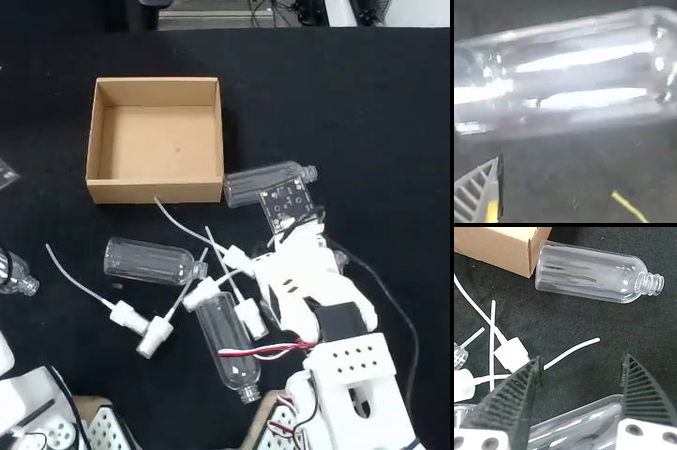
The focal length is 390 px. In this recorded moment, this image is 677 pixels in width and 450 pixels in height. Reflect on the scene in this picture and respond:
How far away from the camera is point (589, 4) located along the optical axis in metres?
0.175

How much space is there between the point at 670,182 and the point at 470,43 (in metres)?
0.120

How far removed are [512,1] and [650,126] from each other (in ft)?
0.287

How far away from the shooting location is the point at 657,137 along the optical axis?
188 millimetres

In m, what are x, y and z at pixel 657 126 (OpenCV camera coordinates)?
(0.043, 0.007, 0.186)

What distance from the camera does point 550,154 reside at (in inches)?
8.08

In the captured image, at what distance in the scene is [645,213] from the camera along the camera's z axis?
0.668 ft

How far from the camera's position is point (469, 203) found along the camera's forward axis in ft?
0.353

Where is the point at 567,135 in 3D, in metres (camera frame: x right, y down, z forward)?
(0.001, 0.012, 0.199)

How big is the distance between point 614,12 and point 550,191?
101 mm

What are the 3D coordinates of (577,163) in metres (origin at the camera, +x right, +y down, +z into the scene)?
(0.006, 0.027, 0.203)

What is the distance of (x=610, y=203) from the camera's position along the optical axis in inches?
8.14

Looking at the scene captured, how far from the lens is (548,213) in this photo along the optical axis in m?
0.219

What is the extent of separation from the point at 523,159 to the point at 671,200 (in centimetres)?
7.9

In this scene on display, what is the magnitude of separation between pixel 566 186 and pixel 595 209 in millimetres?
20

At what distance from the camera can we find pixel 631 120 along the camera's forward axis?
0.612 ft

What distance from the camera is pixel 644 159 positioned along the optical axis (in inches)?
7.62
